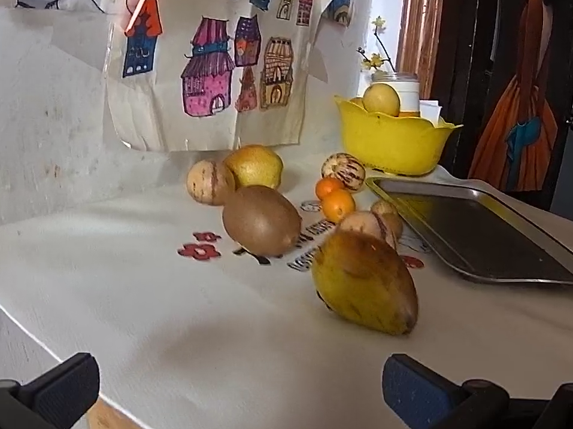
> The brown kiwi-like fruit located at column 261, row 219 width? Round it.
approx. 6cm
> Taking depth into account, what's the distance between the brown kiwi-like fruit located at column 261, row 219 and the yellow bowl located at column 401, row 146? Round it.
approx. 40cm
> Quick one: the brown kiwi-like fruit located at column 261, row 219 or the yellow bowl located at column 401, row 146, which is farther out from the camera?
the yellow bowl
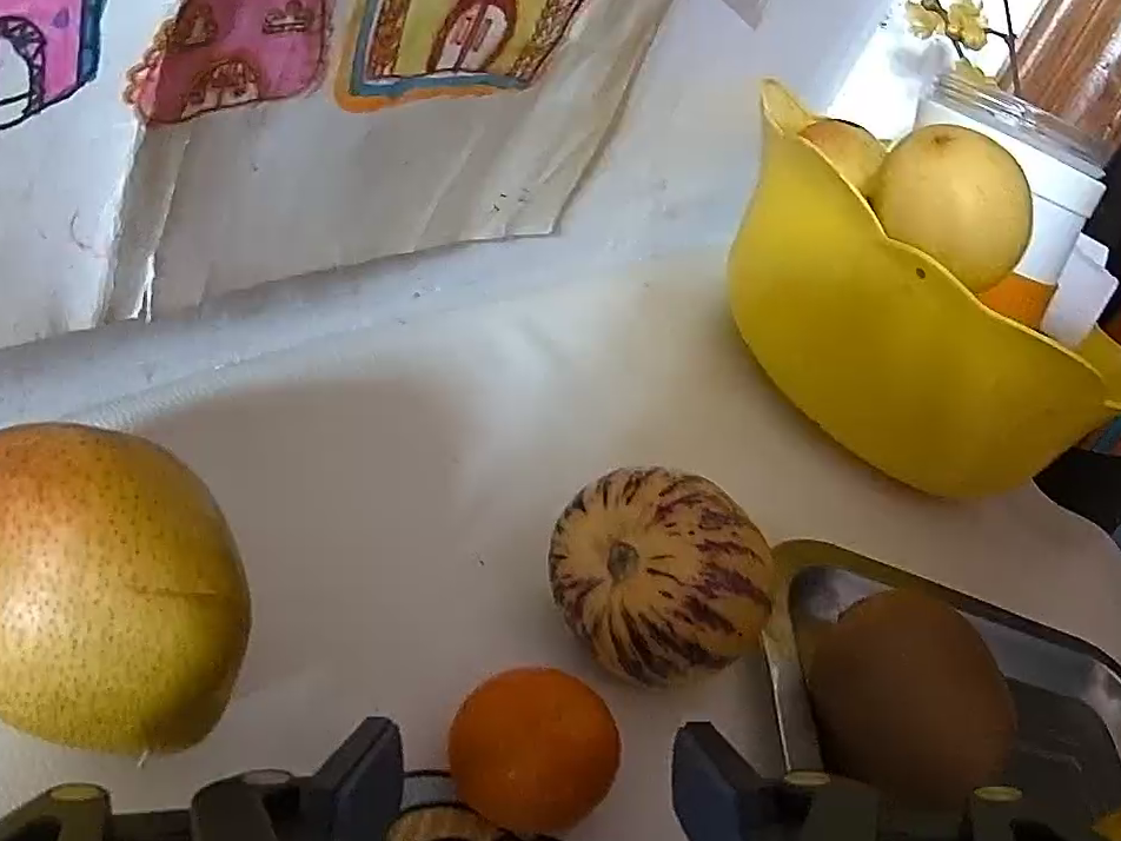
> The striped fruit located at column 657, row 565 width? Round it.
approx. 5cm
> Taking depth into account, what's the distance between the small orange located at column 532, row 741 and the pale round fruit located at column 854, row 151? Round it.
approx. 26cm
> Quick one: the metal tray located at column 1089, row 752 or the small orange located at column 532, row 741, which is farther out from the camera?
the metal tray
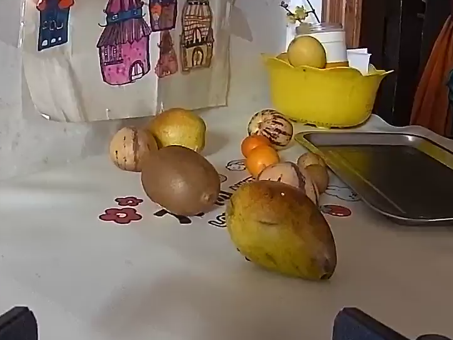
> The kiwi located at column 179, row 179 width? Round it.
approx. 6cm
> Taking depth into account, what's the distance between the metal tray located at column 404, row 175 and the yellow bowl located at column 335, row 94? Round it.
approx. 21cm
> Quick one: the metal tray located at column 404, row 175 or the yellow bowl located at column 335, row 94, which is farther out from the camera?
the yellow bowl
